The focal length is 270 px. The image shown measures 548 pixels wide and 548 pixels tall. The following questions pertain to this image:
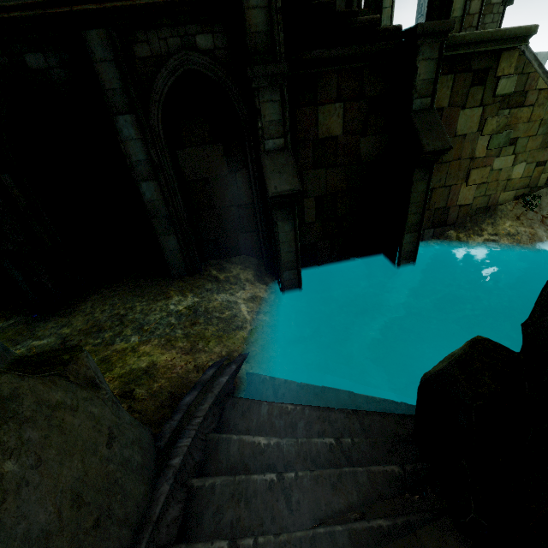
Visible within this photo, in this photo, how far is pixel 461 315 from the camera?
6652 mm

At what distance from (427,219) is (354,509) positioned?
7931mm

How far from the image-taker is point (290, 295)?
743cm

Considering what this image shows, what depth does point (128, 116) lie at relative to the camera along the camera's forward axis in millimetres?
5285

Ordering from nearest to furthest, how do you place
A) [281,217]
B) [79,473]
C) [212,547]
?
[79,473]
[212,547]
[281,217]

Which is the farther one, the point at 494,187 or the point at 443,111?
the point at 494,187

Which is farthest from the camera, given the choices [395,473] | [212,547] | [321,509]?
[395,473]

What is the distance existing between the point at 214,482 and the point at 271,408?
4.69ft

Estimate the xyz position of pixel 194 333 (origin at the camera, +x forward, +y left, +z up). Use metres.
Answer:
(5.82, 1.68, -1.26)

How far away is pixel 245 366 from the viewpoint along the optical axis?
5414 millimetres

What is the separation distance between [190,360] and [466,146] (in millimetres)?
8723

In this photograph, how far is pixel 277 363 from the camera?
5.61m

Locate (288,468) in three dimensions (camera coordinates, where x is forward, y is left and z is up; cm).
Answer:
(333, -17, -237)

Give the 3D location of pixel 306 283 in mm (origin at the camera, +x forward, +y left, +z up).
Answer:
(7965, -933, -286)

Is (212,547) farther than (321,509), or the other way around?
(321,509)

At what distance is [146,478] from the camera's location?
275 cm

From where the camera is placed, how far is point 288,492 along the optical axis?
2.90 m

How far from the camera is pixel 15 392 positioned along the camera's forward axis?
2035 millimetres

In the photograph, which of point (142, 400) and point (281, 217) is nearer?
point (142, 400)

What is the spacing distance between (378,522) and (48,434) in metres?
2.82

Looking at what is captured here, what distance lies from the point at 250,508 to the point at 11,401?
2380 mm

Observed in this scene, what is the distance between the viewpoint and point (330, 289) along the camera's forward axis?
7.86 m

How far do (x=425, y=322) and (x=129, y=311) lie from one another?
6.92m
